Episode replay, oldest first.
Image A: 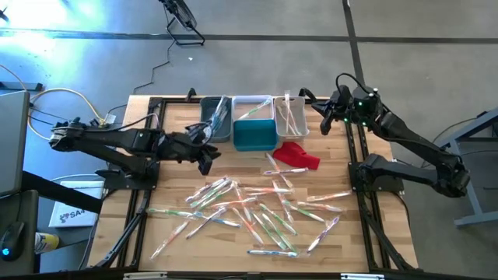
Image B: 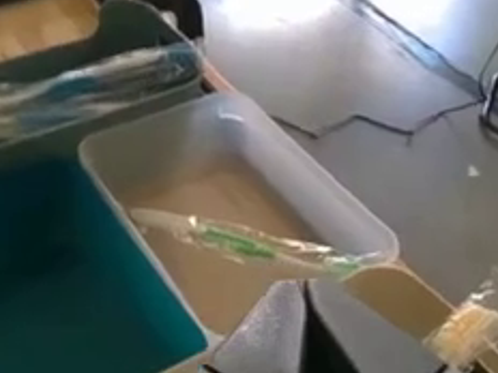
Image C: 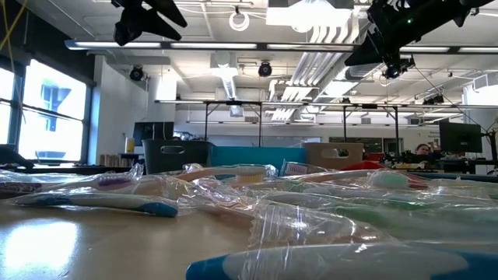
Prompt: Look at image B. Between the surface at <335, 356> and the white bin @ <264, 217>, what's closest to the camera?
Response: The surface at <335, 356>.

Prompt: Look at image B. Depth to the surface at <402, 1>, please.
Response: Roughly 2.57 m.

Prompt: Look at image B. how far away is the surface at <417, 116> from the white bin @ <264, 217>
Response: Roughly 1.64 m.

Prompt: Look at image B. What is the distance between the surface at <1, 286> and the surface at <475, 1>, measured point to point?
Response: Roughly 2.49 m.

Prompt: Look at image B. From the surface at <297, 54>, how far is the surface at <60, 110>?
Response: Roughly 1.83 m.

